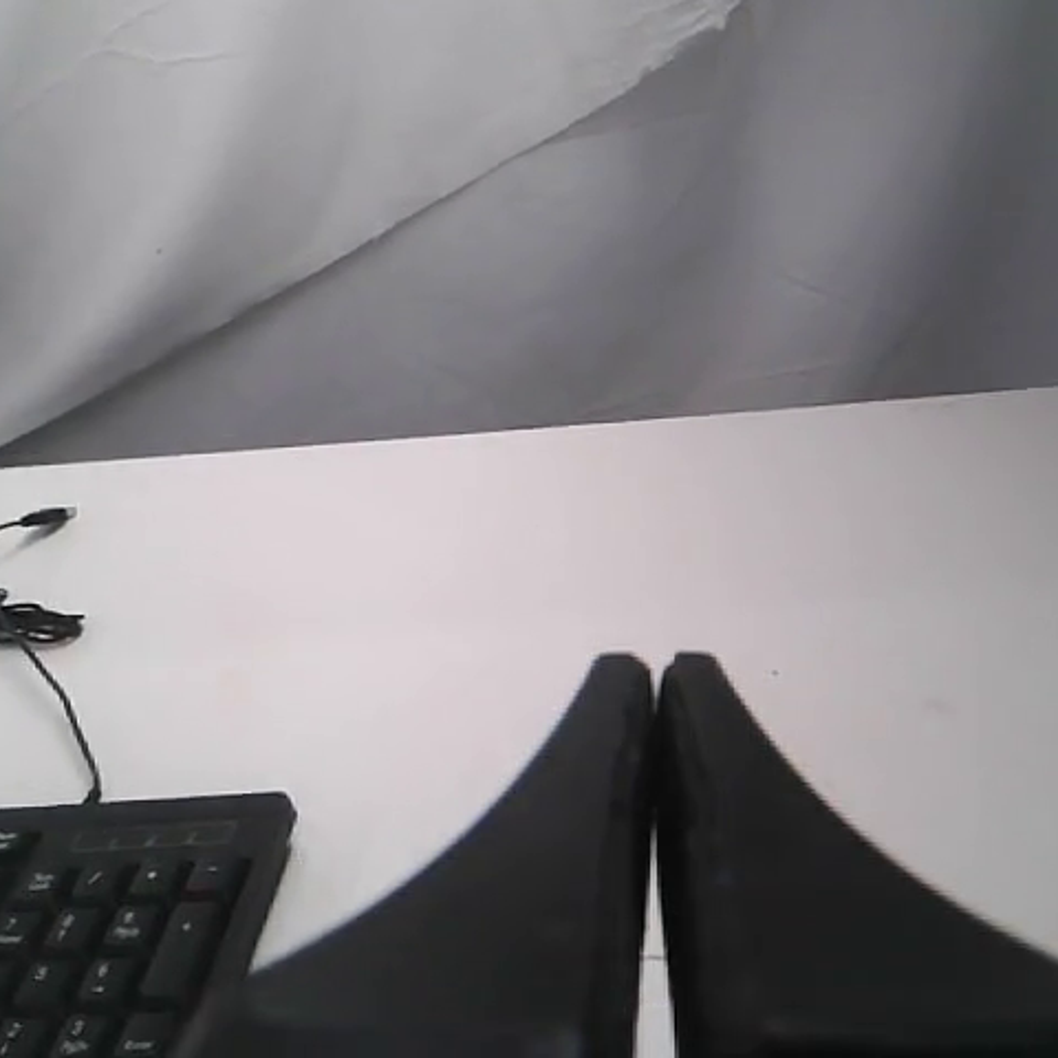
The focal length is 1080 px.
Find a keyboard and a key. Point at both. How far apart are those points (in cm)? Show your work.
Keyboard: pixel (89, 920), depth: about 34.5 cm
Key: pixel (190, 935), depth: about 33.5 cm
Gap across the image: about 3.6 cm
Depth gap = 34.5 - 33.5 = 1.0 cm
Total distance = sqrt(gap across the image^2 + depth gap^2) = sqrt(3.6^2 + 1.0^2) = 3.7 cm
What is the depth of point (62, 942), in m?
0.34
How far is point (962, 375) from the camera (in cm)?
97.6
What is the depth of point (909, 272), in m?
0.93
